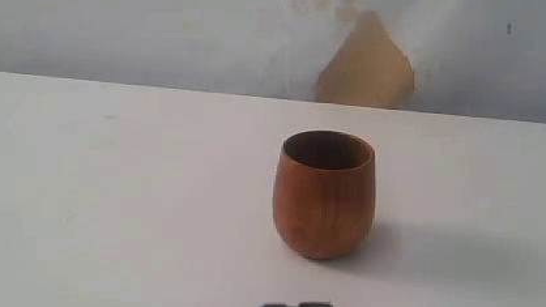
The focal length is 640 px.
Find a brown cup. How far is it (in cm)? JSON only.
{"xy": [323, 191], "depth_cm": 42.2}
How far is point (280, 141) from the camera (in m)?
0.643
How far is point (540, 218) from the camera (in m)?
0.532
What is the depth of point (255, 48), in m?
0.743
